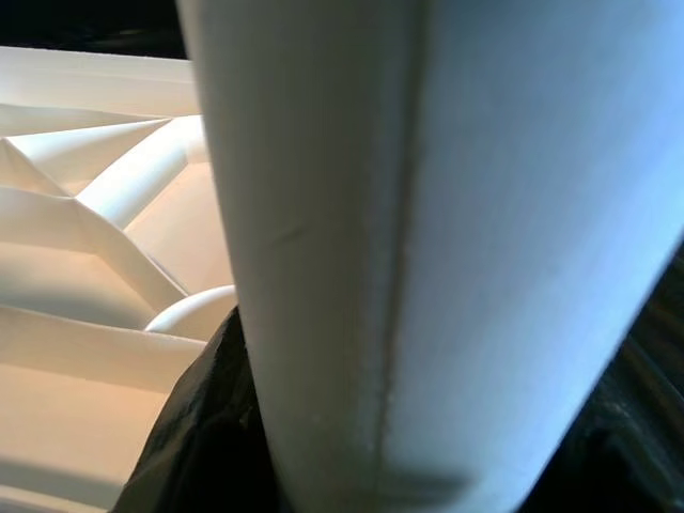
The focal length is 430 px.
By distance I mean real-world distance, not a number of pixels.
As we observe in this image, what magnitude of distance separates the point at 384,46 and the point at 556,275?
1.28 inches

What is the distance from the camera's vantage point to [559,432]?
57 millimetres

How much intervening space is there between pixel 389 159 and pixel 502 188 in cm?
1.2

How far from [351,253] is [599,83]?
0.030m

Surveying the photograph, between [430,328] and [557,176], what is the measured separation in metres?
0.022

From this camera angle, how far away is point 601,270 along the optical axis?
0.053 metres

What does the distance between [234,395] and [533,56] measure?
5.6 cm

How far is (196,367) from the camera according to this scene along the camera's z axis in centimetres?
7.0

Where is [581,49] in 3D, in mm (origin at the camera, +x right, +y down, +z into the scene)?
(22, -19, 40)

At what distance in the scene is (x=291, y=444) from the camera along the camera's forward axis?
0.059 meters

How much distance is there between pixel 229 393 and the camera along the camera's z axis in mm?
62

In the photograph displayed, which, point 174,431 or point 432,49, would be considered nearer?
point 432,49

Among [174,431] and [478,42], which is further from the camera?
[174,431]

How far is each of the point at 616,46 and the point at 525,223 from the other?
0.019 meters

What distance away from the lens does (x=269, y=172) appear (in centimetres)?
4.9

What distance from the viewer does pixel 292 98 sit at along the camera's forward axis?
0.044 meters

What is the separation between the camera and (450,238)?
48 mm

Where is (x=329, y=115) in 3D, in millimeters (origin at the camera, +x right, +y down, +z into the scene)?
(-1, -14, 43)

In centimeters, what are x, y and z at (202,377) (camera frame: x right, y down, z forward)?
(-2.1, 1.9, 6.4)

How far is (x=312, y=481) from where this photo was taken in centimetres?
5.9
